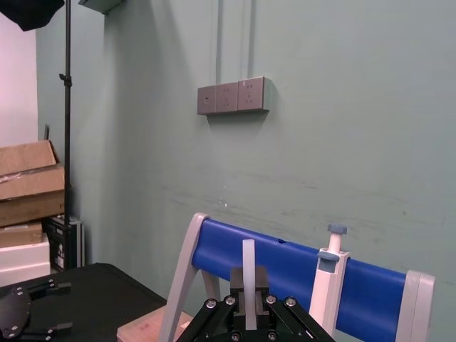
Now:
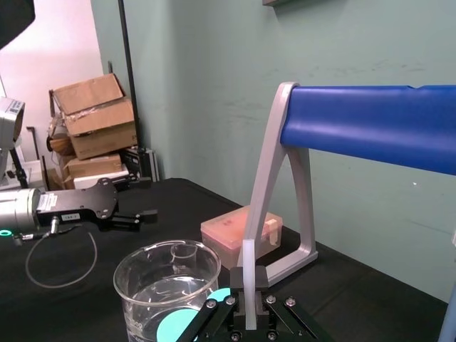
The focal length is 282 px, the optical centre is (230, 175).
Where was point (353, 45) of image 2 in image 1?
[267, 159]
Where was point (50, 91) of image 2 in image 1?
out of view
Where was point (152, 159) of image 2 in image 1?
[79, 231]
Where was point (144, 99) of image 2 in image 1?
[79, 168]
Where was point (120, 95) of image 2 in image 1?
[52, 163]
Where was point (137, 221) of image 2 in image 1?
[48, 337]
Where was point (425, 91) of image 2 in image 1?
[289, 247]
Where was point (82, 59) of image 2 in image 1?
[15, 119]
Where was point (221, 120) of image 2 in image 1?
[155, 202]
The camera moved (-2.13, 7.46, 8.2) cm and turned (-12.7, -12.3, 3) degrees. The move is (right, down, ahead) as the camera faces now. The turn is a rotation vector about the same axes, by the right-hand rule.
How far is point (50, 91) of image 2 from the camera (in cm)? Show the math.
In image 1: out of view, so can't triangulate
Estimated depth ≈ 158.4 cm
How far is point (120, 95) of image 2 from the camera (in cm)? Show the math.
In image 1: (52, 163)
Lens distortion: small
With the camera's turn undone = (52, 163) rotated by (12.7, 12.3, -3) degrees = (122, 110)
Disparity in y = 110 − 95 = 15 px
Pixels from centre = 110 − 175 = -65 px
Depth = (focal length × move down − pixels from centre × move ahead) / disparity = (282 × 7.46 − (-65) × 8.2) / 15 = (2103.72 − (-533)) / 15 = 2636.72 / 15 = 175.8 cm
